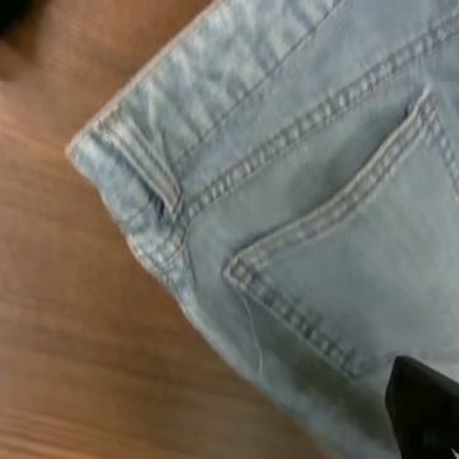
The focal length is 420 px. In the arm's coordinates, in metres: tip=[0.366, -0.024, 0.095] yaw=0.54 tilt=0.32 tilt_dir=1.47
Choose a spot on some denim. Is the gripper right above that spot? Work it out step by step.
Denim: pixel (338, 160)
Going straight down, the gripper lands at: (147, 256)
Offset right in the picture ≈ 0.096 m
Offset up in the picture ≈ 0.047 m
Picture right, in the arm's axes = (cos(yaw), sin(yaw)) = (cos(0.54), sin(0.54)) = (0.858, 0.514)
Picture up, in the arm's axes = (-sin(yaw), cos(yaw)) = (-0.514, 0.858)
Move = offset right * picture right + offset up * picture up = 0.096 * (0.858, 0.514) + 0.047 * (-0.514, 0.858) = (0.058, 0.090) m
Target = tip + move = (0.366, -0.024) + (0.058, 0.090) = (0.424, 0.066) m
Distance to move = sqrt(0.058^2 + 0.090^2) = 0.107 m
Lined up (within 0.02 m)? 0.107 >= 0.02, so no
